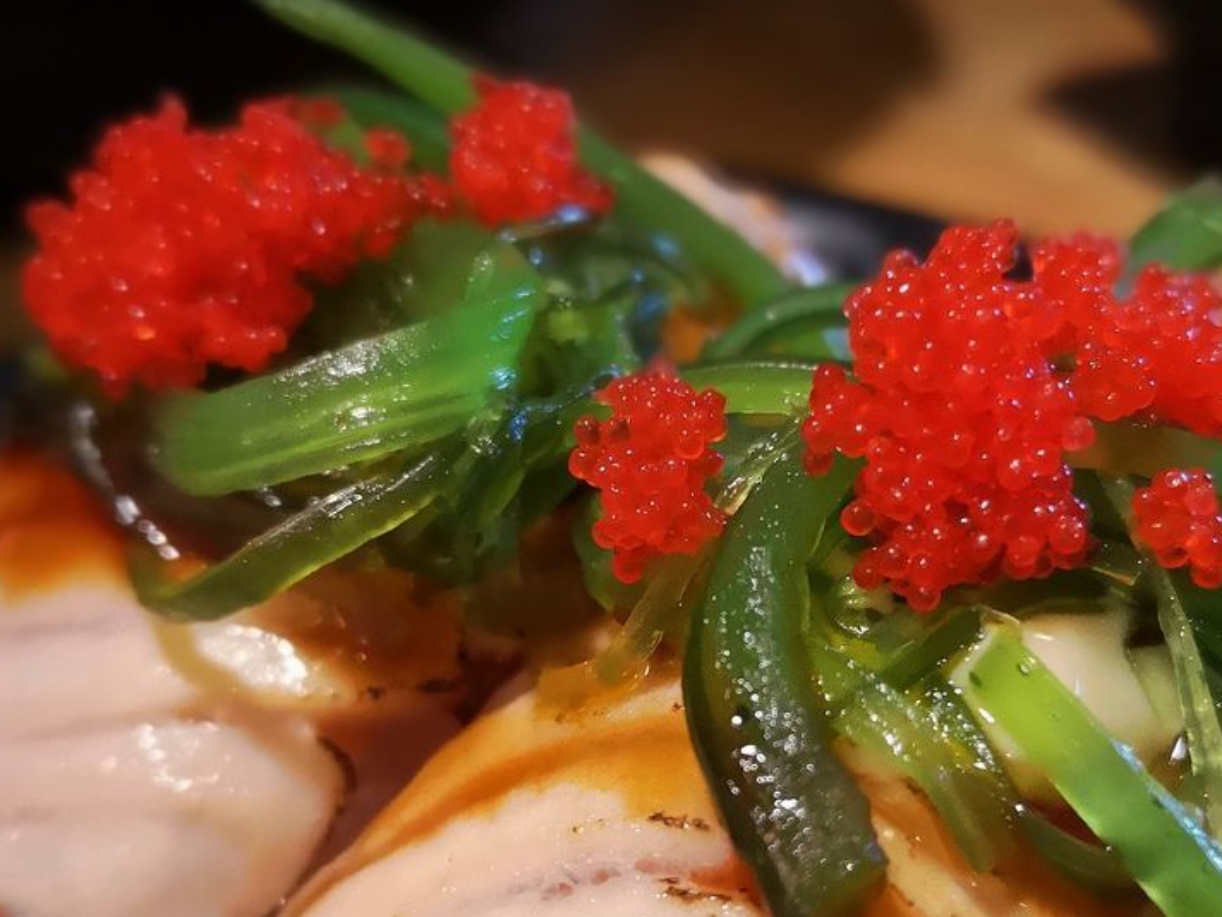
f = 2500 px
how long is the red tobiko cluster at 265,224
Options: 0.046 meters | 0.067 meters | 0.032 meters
0.032 meters
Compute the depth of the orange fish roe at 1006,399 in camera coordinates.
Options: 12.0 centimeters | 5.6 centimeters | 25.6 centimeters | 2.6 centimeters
12.0 centimeters
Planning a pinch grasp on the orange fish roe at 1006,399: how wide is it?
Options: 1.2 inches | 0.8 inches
0.8 inches
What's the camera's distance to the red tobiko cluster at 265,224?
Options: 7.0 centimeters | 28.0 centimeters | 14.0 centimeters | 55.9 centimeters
14.0 centimeters
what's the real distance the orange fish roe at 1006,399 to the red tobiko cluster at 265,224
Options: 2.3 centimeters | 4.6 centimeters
4.6 centimeters
